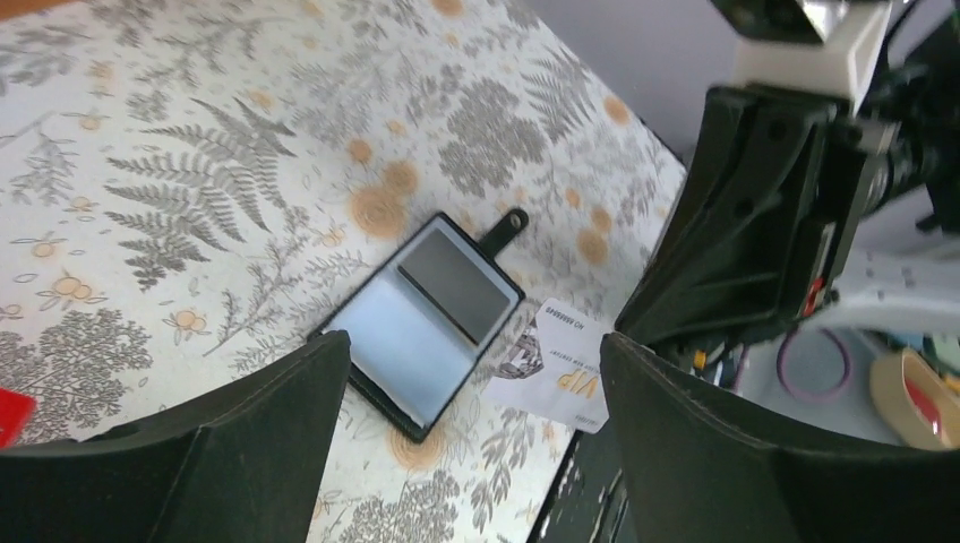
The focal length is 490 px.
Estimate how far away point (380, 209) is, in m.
0.383
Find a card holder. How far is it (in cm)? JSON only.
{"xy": [395, 339], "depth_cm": 33.7}
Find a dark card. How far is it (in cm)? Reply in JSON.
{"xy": [455, 282], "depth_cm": 37.8}
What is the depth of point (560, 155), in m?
0.517
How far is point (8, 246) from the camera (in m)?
0.259
